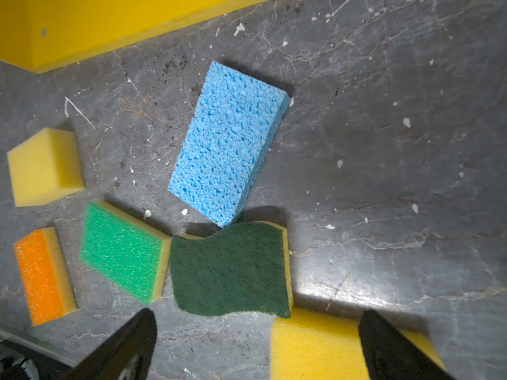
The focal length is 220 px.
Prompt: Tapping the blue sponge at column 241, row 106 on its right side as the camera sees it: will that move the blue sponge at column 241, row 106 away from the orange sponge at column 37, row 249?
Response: no

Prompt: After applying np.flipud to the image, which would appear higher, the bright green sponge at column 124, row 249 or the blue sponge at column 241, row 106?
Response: the bright green sponge

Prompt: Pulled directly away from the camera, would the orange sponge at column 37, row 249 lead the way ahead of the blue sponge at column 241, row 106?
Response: yes

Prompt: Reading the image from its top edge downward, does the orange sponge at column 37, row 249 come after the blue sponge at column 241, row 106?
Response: yes

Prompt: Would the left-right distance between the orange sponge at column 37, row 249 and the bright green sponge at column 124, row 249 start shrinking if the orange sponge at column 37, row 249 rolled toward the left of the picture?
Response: no

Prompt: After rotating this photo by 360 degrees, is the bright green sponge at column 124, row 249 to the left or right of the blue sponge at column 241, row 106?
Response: left

